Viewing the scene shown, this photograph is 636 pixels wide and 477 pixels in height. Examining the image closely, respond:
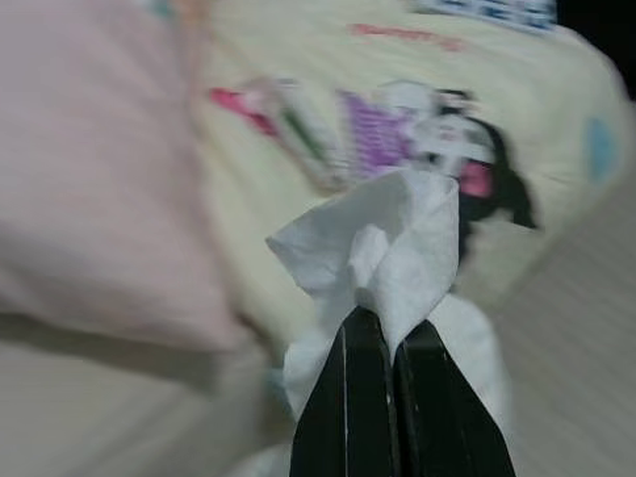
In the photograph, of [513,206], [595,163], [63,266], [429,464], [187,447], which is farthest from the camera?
[595,163]

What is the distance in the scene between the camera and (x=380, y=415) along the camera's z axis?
0.239ft

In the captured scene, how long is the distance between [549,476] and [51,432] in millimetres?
754

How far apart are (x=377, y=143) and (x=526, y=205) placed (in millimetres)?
205

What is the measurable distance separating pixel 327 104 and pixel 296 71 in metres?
0.073

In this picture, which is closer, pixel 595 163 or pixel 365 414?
pixel 365 414

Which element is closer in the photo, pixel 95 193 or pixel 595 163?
pixel 95 193

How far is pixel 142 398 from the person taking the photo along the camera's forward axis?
38.2 centimetres

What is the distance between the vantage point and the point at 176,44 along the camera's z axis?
1.486 feet

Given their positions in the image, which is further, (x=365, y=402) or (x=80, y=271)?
(x=80, y=271)

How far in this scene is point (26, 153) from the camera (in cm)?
33.3

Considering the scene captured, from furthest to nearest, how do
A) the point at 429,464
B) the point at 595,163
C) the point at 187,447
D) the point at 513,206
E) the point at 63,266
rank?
the point at 595,163 → the point at 513,206 → the point at 187,447 → the point at 63,266 → the point at 429,464

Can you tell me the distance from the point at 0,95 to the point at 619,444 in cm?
95.6

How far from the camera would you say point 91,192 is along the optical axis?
0.334 metres

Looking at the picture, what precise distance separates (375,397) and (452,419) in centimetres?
1.1

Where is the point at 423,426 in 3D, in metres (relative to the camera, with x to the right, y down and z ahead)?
(0.014, 0.026, 0.072)

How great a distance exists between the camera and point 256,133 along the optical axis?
1.691 ft

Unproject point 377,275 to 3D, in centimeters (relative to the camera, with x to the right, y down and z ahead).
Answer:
(1.1, 0.7, 9.4)

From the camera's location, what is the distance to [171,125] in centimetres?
39.4

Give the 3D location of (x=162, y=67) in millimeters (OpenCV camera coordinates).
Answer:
(-121, -132, 421)

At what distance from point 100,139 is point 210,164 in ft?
0.421

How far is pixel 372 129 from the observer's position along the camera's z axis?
544 millimetres

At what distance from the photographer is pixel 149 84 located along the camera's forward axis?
401mm
